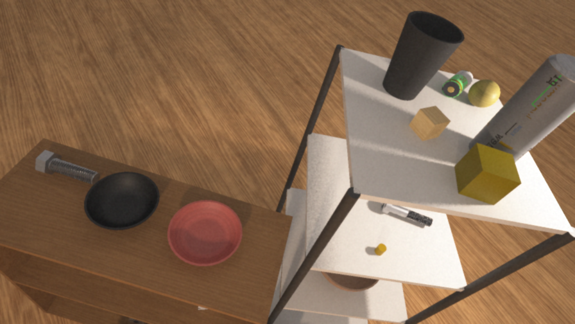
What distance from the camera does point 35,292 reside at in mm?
633

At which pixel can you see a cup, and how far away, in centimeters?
(420, 53), 40.0 centimeters

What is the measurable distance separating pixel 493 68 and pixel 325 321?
1.766 metres

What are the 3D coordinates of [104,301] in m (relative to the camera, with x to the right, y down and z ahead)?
(-0.311, 0.237, 0.568)

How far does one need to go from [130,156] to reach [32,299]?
449mm

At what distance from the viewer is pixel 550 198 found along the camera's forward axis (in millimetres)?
397

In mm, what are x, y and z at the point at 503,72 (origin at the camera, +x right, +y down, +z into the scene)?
(1209, -498, 1875)

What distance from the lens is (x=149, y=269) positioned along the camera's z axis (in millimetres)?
447

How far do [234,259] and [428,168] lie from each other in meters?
0.289

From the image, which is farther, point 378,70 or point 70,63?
point 70,63

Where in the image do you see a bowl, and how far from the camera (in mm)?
(121, 200), 496 mm

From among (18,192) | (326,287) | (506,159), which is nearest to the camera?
(506,159)

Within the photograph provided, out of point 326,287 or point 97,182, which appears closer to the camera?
point 97,182

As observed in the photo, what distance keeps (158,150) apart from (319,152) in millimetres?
602

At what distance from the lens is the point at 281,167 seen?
108.6 cm

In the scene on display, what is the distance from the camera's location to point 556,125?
1.129 feet

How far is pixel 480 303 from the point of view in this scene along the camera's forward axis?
932mm

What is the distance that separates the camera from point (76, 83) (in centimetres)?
112.0

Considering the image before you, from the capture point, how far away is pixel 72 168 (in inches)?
19.30

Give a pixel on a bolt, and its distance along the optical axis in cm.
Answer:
[63, 168], 48.7 cm

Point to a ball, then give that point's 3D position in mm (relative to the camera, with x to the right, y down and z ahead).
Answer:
(484, 93), at (272, -94, 463)
